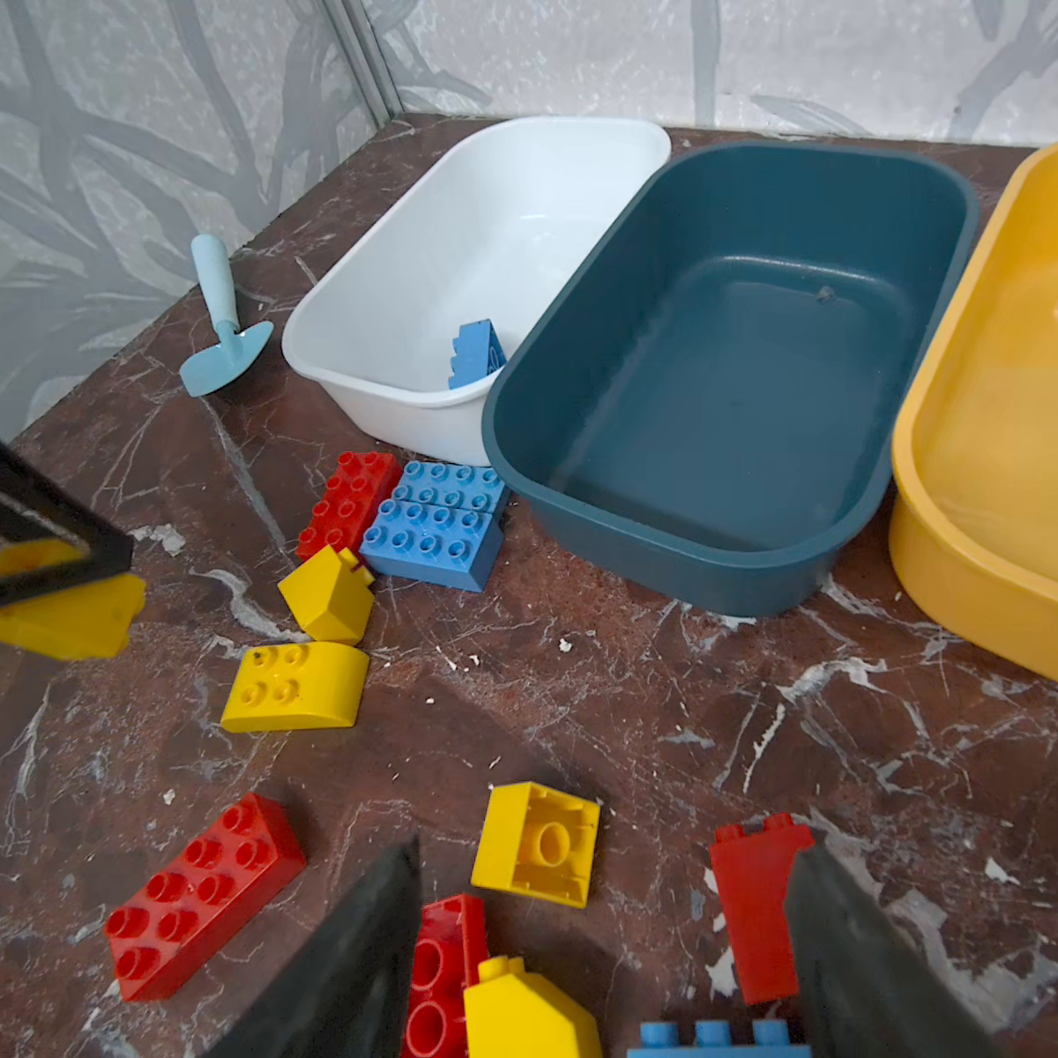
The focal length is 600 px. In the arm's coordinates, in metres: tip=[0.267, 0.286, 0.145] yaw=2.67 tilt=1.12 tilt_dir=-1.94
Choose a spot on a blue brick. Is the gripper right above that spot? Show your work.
Blue brick: at (438, 545)
Going straight down, the gripper lands at: (679, 943)
Gap right in the picture ≈ -0.099 m
Gap up in the picture ≈ 0.152 m
Picture right, in the arm's axes = (cos(yaw), sin(yaw)) = (cos(2.67), sin(2.67)) = (-0.891, 0.454)
Picture up, in the arm's axes = (-sin(yaw), cos(yaw)) = (-0.454, -0.891)
Move = gap right · picture right + gap up · picture up = -0.099 · (-0.891, 0.454) + 0.152 · (-0.454, -0.891) = (0.019, -0.180) m
Target = tip + move = (0.267, 0.286) + (0.019, -0.180) = (0.286, 0.106) m
Distance to move = √(0.019² + (-0.180)²) = 0.181 m
Lined up (within 0.02 m)? 0.181 ≥ 0.02, so no
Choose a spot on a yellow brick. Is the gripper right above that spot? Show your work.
Yellow brick: at (539, 824)
Going straight down, the gripper lands at: (679, 943)
Gap right in the picture ≈ -0.044 m
Gap up in the picture ≈ 0.033 m
Picture right, in the arm's axes = (cos(yaw), sin(yaw)) = (cos(2.67), sin(2.67)) = (-0.891, 0.454)
Picture up, in the arm's axes = (-sin(yaw), cos(yaw)) = (-0.454, -0.891)
Move = gap right · picture right + gap up · picture up = -0.044 · (-0.891, 0.454) + 0.033 · (-0.454, -0.891) = (0.024, -0.049) m
Target = tip + move = (0.267, 0.286) + (0.024, -0.049) = (0.291, 0.237) m
Distance to move = √(0.024² + (-0.049)²) = 0.055 m
Lined up (within 0.02 m)? 0.055 ≥ 0.02, so no
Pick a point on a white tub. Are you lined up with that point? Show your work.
White tub: at (480, 244)
Going straight down, the gripper lands at: (679, 943)
Gap right in the picture ≈ -0.106 m
Gap up in the picture ≈ 0.411 m
Picture right, in the arm's axes = (cos(yaw), sin(yaw)) = (cos(2.67), sin(2.67)) = (-0.891, 0.454)
Picture up, in the arm's axes = (-sin(yaw), cos(yaw)) = (-0.454, -0.891)
Move = gap right · picture right + gap up · picture up = -0.106 · (-0.891, 0.454) + 0.411 · (-0.454, -0.891) = (-0.092, -0.414) m
Target = tip + move = (0.267, 0.286) + (-0.092, -0.414) = (0.175, -0.128) m
Distance to move = √((-0.092)² + (-0.414)²) = 0.424 m
Lined up (within 0.02 m)? 0.424 ≥ 0.02, so no
